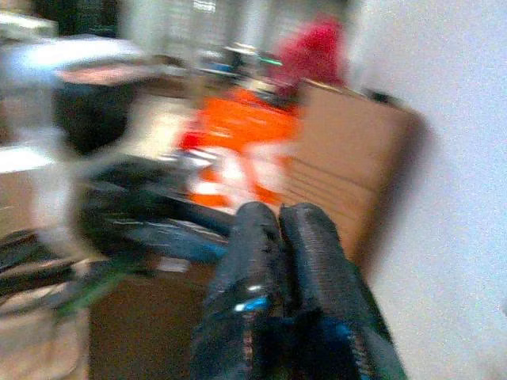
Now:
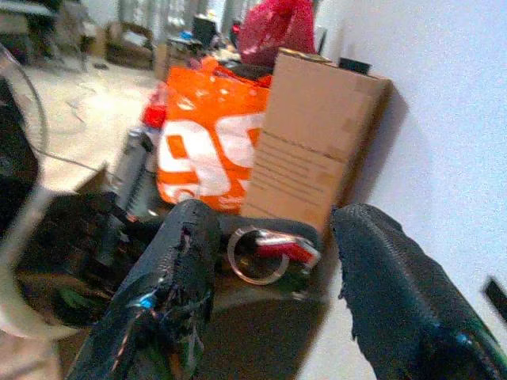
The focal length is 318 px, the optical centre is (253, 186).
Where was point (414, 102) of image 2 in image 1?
[442, 132]
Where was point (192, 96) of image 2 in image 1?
[227, 125]
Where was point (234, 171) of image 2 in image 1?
[264, 196]
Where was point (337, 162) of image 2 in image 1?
[365, 190]
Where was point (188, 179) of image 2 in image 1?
[220, 201]
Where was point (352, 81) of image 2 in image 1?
[381, 113]
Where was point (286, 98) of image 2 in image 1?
[317, 128]
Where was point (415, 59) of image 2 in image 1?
[442, 93]
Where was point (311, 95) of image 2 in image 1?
[341, 125]
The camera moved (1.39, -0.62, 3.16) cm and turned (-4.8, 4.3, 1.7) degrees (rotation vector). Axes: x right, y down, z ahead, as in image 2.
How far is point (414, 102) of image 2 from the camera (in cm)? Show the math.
Same point in image 1: (442, 132)
Lens distortion: small
Corrected for the turn = (442, 132) rotated by (4.8, -4.3, -1.7) degrees = (412, 102)
Disparity in x = 412 - 414 = -2 px, too small to triangulate
Estimated depth ≈ 48.3 cm
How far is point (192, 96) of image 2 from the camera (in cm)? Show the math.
Same point in image 1: (227, 125)
Lens distortion: small
Corrected for the turn = (227, 125) rotated by (4.8, -4.3, -1.7) degrees = (200, 97)
Disparity in x = 200 - 192 = 8 px, too small to triangulate
Estimated depth ≈ 68.9 cm
